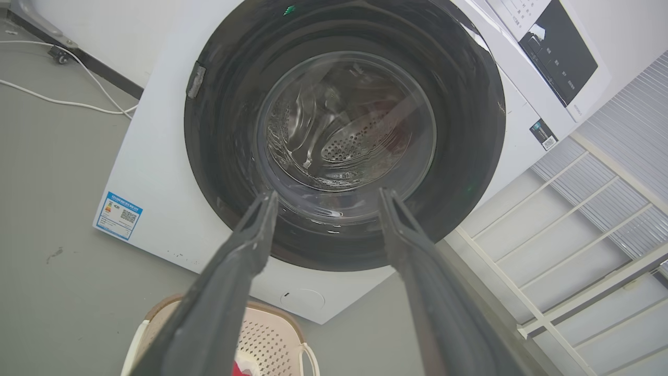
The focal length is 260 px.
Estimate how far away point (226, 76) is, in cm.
35.8
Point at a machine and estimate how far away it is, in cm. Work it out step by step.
Location: (323, 101)
Endpoints: (165, 46), (501, 188)
Size in the image = sqrt((501 - 165)**2 + (188 - 46)**2) = 365 px
Actual size ~ 61.9 cm
Distance = focal length * actual size / size in the image = 260 * 61.9 / 365 = 44.1 cm
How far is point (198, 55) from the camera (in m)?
0.357
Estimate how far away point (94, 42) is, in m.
0.849
